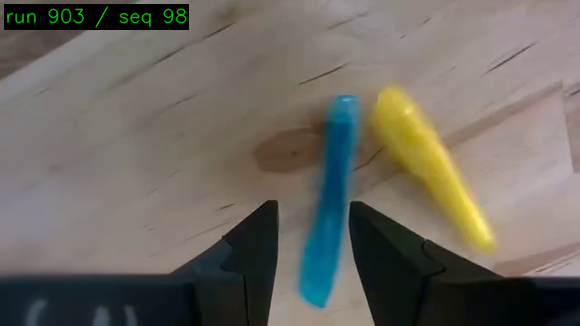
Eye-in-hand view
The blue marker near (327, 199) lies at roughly 117 millimeters from the camera.
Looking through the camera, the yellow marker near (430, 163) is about 114 millimeters away.
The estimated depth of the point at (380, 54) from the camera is 99 millimeters.
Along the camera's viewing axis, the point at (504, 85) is 107 millimeters out.
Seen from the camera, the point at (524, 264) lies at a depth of 139 millimeters.
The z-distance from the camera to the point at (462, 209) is 123 millimeters.
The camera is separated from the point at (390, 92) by 104 millimeters.
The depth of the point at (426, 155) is 112 millimeters.
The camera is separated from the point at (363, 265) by 91 millimeters.
